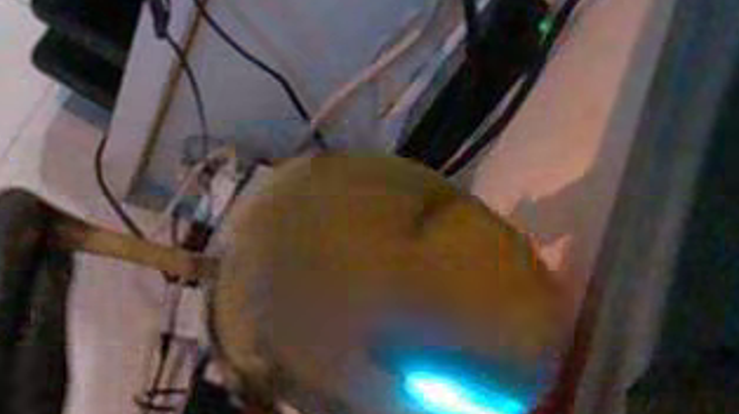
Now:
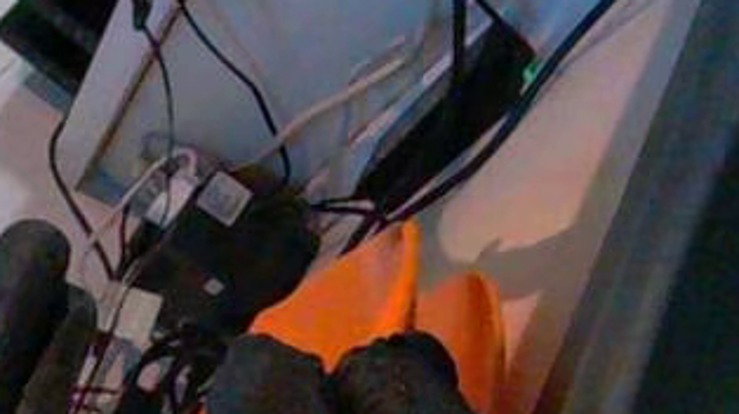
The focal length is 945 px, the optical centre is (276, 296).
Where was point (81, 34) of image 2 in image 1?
[110, 51]
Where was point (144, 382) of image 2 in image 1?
[211, 376]
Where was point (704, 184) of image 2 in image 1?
[713, 107]
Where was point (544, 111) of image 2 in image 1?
[560, 61]
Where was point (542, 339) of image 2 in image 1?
[573, 278]
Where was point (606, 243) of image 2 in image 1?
[625, 178]
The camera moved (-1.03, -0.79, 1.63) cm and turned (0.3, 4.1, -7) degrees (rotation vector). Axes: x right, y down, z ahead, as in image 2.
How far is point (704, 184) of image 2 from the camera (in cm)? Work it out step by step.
In image 1: (713, 107)
Lens distortion: small
Corrected for the turn = (713, 107) rotated by (-0.3, -4.1, 7) degrees = (652, 167)
Parallax in x = 652 - 704 = -52 px
Pixels from centre = 652 - 276 = 376 px
Depth = (focal length * move right - pixels from centre * move ahead) / parallax = (945 * (-1.03) - 376 * 1.63) / (-52) = (-973.35 - 612.88) / (-52) = -1586.23 / (-52) = 30.5 cm
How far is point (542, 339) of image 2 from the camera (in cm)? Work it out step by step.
In image 1: (573, 278)
Lens distortion: small
Corrected for the turn = (573, 278) rotated by (-0.3, -4.1, 7) degrees = (500, 315)
Parallax in x = 500 - 542 = -42 px
Pixels from centre = 500 - 276 = 224 px
Depth = (focal length * move right - pixels from centre * move ahead) / parallax = (945 * (-1.03) - 224 * 1.63) / (-42) = (-973.35 - 365.12) / (-42) = -1338.47 / (-42) = 31.9 cm
